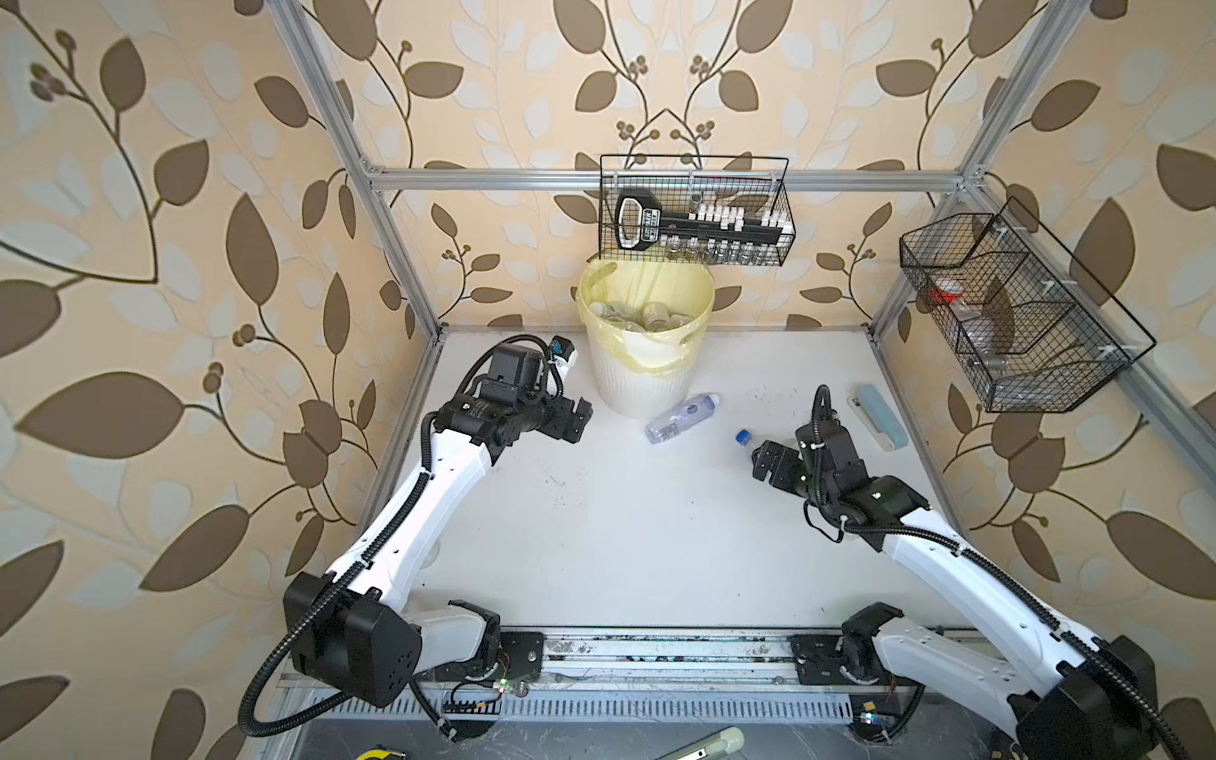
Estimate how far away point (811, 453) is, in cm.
61.8
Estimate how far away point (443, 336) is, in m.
1.244
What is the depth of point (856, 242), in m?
1.064
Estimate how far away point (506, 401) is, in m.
0.588
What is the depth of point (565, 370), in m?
0.712
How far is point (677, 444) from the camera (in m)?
0.999
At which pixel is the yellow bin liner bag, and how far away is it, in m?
(650, 317), 0.987 m
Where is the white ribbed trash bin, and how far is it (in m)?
(639, 377), 0.895 m
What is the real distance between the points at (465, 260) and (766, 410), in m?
0.783
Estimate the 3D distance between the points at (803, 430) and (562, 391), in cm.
34.6
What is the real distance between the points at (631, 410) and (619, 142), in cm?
54.7
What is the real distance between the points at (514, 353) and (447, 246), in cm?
62.4
